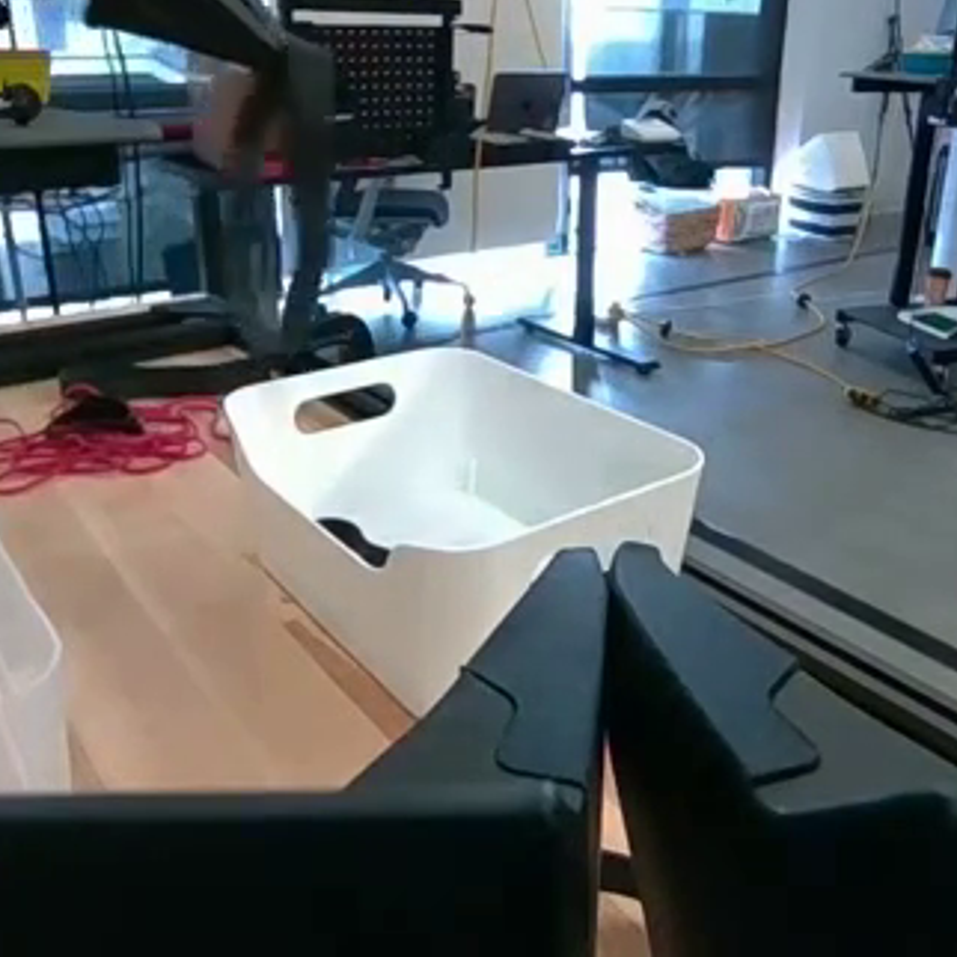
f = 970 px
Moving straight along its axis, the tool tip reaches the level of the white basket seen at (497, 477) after 374 millimetres.
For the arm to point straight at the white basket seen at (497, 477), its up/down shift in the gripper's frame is 148 millimetres down.
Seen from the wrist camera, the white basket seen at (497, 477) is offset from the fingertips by 24 millimetres to the left.
